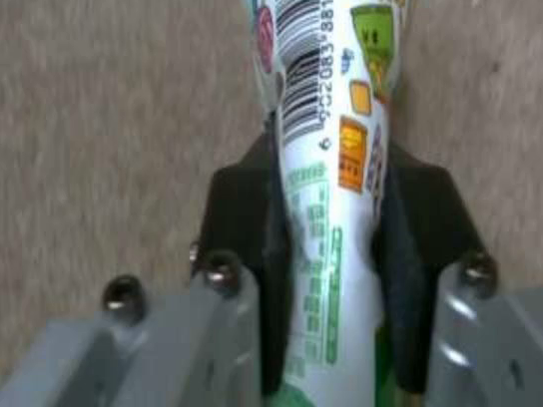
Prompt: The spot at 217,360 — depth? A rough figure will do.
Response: About 3 inches.

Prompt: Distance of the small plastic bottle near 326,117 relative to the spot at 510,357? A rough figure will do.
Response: About 2 inches.

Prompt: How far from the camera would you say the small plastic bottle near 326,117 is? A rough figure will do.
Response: About 4 inches.

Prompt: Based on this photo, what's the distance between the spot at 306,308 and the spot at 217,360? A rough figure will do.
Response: About 1 inch.

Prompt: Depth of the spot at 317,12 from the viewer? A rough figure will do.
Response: About 4 inches.

